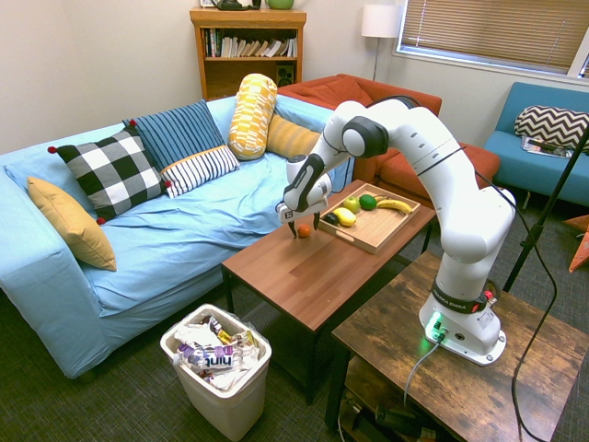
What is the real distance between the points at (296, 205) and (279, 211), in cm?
18.7
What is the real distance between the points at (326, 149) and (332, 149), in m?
0.020
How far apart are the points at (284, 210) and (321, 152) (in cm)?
36.1
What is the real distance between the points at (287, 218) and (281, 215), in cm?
3.4
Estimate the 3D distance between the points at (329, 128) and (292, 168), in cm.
25.3
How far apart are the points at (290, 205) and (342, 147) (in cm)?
28.3
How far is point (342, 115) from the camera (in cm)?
96.1
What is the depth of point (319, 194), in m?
1.209
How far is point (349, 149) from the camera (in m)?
1.019
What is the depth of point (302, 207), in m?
1.180
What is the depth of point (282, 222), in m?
1.379
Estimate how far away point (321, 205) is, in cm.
140.3
